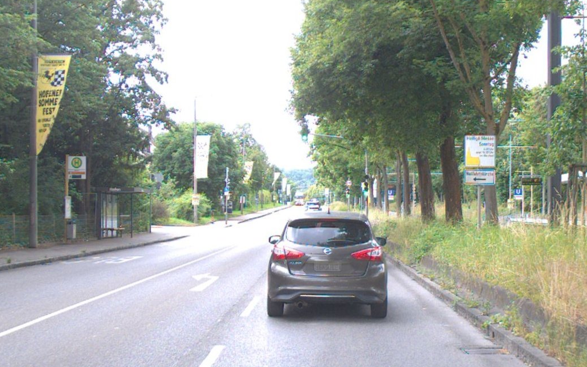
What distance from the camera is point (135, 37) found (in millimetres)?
43848

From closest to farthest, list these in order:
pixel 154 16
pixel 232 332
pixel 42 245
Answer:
1. pixel 232 332
2. pixel 42 245
3. pixel 154 16

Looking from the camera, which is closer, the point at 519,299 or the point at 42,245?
the point at 519,299

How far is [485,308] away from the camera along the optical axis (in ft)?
43.1

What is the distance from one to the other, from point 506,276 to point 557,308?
10.5ft

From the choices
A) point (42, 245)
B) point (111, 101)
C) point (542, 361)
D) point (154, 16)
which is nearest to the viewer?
point (542, 361)

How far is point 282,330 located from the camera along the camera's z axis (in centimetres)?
1190

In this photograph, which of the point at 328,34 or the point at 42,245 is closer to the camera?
the point at 328,34

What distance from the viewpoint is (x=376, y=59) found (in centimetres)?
3239

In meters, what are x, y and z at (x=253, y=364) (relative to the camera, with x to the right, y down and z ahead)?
(-0.40, 1.74, 9.21)

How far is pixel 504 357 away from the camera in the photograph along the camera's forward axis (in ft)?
31.6

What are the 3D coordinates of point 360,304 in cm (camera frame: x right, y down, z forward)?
(97, 166, 1308)

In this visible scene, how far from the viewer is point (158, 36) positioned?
147 ft

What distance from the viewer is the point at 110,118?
48231mm

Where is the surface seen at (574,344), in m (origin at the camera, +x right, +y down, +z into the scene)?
(2.61, 1.42, 8.34)

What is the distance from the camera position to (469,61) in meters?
28.2

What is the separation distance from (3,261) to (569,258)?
1883 centimetres

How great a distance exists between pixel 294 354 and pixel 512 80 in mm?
17416

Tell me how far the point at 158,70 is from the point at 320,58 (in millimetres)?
21009

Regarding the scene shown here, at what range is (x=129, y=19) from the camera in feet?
152

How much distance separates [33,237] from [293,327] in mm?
23892

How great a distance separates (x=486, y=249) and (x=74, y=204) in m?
29.3

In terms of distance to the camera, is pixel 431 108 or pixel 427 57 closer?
pixel 427 57
